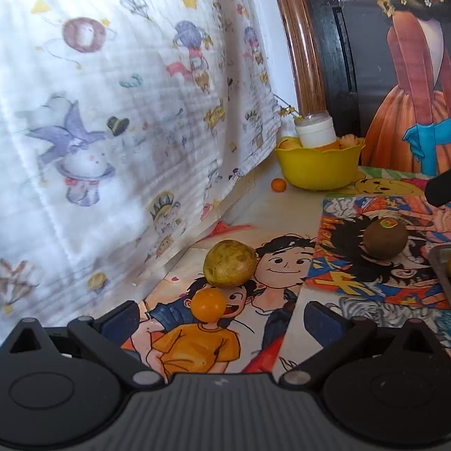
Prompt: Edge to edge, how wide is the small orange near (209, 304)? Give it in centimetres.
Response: 3.4 cm.

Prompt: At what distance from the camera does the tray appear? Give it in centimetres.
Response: 24.5 cm.

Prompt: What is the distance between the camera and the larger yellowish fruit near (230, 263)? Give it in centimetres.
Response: 26.1 cm.

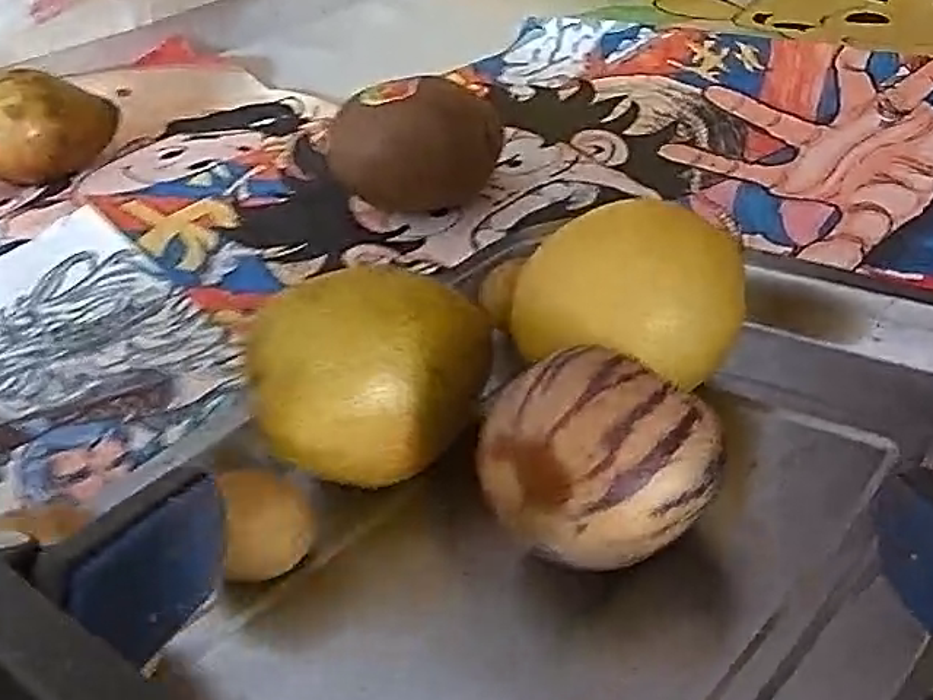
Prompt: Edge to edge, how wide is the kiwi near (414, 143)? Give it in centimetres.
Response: 6.5 cm.

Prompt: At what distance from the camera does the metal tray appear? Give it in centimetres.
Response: 22.6 cm.

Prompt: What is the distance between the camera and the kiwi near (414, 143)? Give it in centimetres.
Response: 38.6 cm.

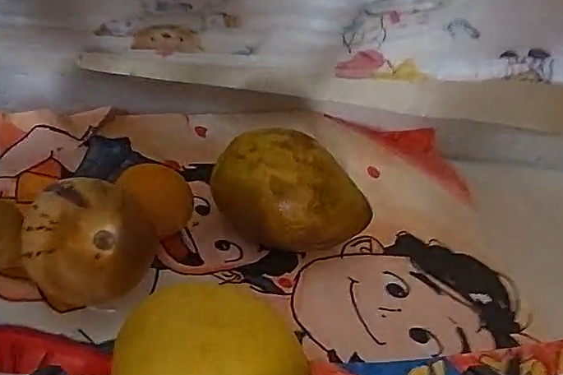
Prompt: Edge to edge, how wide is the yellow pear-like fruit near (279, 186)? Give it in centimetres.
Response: 5.2 cm.

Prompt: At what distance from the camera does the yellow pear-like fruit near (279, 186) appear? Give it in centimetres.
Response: 25.5 cm.

